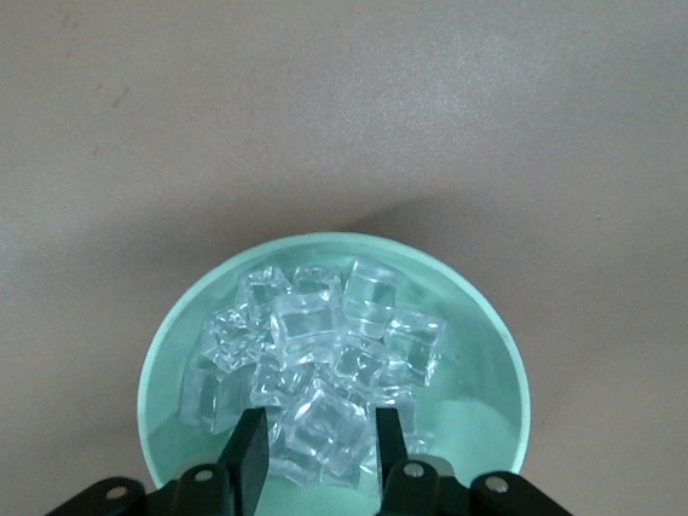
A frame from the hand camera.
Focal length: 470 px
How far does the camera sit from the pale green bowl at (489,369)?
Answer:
around 0.172 m
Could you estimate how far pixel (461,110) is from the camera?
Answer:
around 0.190 m
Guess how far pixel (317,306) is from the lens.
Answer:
around 0.180 m
